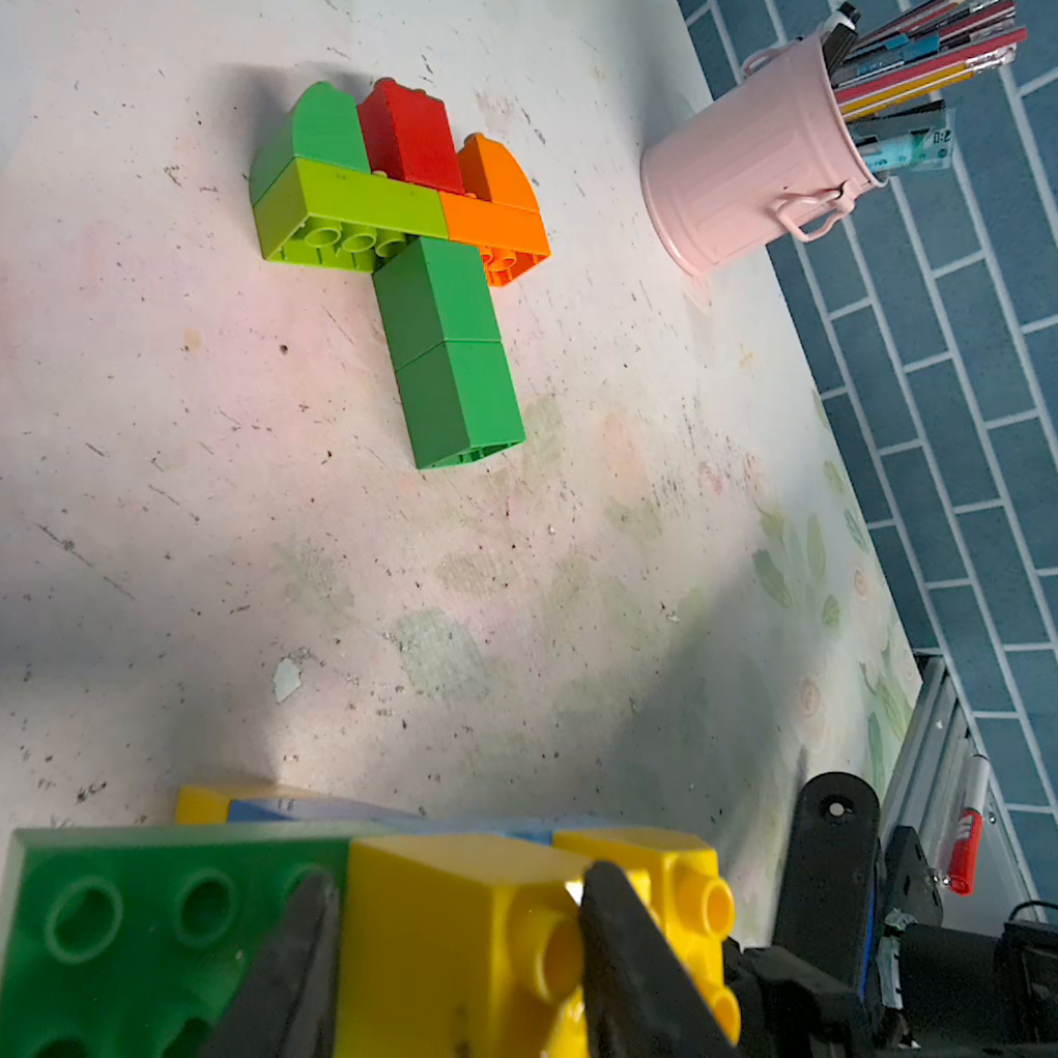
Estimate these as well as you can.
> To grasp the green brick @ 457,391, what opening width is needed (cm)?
4.3
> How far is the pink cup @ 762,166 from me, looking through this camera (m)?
0.412
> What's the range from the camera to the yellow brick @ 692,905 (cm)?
10.8
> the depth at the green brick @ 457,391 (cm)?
25.8
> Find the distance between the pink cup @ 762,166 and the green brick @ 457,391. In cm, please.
27.7
